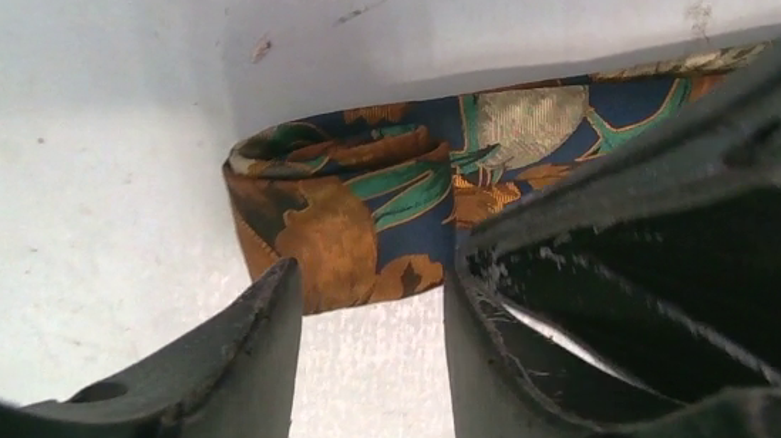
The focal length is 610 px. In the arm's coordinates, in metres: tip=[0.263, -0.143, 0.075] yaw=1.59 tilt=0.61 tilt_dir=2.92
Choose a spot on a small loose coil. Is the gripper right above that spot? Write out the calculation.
Small loose coil: pixel (352, 208)
Spot straight below the gripper: (354, 249)
Error right in the picture ≈ -0.001 m
Error up in the picture ≈ 0.013 m
Picture right, in the arm's axes = (cos(yaw), sin(yaw)) = (cos(1.59), sin(1.59)) = (-0.019, 1.000)
Picture up, in the arm's axes = (-sin(yaw), cos(yaw)) = (-1.000, -0.019)
Move = error right × picture right + error up × picture up = -0.001 × (-0.019, 1.000) + 0.013 × (-1.000, -0.019) = (-0.013, -0.001) m
New position = tip + move = (0.263, -0.143) + (-0.013, -0.001) = (0.250, -0.144) m
Distance to move = √((-0.013)² + (-0.001)²) = 0.013 m
Lined up (within 0.02 m)? 0.013 < 0.02, so yes
